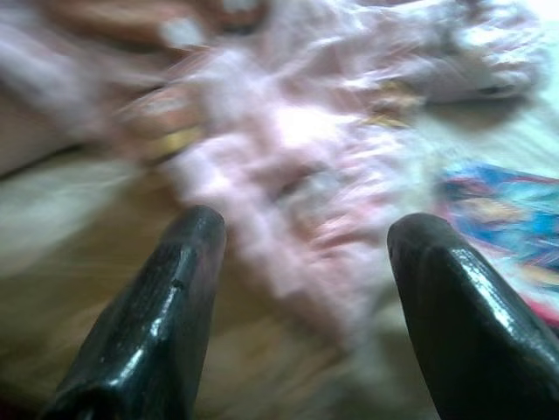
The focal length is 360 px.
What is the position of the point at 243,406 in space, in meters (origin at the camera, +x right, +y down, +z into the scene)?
(-0.028, 0.151, 0.270)

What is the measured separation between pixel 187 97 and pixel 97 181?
10.3 centimetres

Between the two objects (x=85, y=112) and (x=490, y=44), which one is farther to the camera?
(x=490, y=44)

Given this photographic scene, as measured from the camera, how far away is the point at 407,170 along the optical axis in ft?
1.101

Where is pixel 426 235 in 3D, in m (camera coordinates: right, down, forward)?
(0.035, 0.006, 0.083)

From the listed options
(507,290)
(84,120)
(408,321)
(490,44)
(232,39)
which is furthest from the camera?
(490,44)

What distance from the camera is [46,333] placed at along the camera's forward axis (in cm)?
26.5

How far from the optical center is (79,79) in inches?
11.75

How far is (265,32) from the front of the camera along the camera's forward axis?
0.389m

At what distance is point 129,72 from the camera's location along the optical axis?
31.3 centimetres

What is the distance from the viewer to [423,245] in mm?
81

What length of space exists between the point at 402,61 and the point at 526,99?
18.7 cm

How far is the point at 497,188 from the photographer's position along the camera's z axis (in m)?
0.320

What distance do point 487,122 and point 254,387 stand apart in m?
0.378

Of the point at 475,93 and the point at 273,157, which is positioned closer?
the point at 273,157

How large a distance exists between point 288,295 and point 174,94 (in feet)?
0.560

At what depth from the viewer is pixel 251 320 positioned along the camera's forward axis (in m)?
0.250

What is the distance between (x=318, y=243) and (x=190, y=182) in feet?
0.329

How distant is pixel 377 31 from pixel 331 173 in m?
0.228

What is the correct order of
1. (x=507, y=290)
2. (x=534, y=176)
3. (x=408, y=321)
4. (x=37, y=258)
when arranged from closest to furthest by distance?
(x=507, y=290), (x=408, y=321), (x=37, y=258), (x=534, y=176)

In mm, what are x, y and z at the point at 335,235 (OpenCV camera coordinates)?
(41, 19, 257)

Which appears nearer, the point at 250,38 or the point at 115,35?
the point at 115,35

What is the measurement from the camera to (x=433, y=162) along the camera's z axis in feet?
1.105
